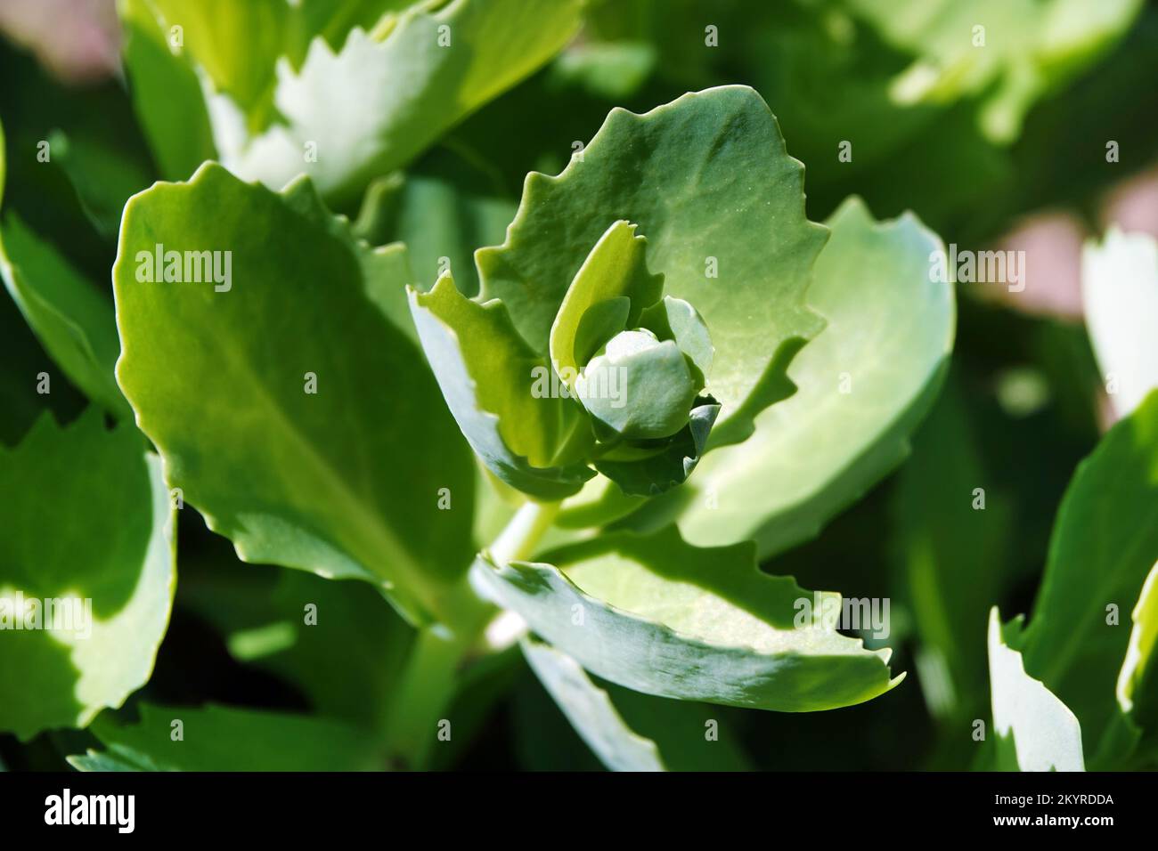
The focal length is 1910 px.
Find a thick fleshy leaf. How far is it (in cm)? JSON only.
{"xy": [290, 389], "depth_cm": 21.7}
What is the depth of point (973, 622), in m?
0.276
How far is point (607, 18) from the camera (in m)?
0.307
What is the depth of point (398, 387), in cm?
22.8
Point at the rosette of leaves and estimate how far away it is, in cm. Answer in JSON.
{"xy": [632, 301], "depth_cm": 20.0}
